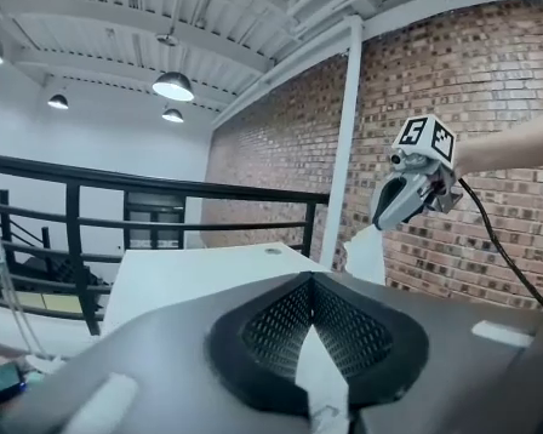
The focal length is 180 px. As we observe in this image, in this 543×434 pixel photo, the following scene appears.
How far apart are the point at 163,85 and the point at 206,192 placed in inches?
67.48

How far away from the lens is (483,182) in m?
0.514

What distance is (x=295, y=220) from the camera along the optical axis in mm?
1821

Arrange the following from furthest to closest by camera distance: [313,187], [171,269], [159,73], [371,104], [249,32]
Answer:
[159,73], [249,32], [313,187], [371,104], [171,269]

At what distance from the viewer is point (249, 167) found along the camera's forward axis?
282.0 cm

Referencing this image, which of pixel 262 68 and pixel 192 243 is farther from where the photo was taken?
pixel 192 243

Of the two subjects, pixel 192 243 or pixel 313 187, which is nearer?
pixel 313 187

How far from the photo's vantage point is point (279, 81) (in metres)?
2.145

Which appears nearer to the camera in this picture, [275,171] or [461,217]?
[461,217]

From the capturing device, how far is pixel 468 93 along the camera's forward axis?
1.567ft

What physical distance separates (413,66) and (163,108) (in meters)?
5.785

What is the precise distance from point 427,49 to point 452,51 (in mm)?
184

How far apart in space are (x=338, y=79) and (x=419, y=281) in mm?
1723

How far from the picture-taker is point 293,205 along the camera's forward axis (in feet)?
6.015

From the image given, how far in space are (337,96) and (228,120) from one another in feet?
11.395

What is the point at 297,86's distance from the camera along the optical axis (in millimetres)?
1807

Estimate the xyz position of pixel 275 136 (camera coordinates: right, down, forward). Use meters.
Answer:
(0.027, -1.005, 2.164)

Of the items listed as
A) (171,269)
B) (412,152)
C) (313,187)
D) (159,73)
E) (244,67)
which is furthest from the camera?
(159,73)

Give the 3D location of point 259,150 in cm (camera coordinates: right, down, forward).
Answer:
(-18.6, -93.0, 252.0)

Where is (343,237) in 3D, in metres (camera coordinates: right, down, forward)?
(0.532, 0.163, 1.310)

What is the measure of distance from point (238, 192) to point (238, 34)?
8.195ft

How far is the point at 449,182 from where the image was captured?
0.184 metres

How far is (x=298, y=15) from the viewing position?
121.5 centimetres
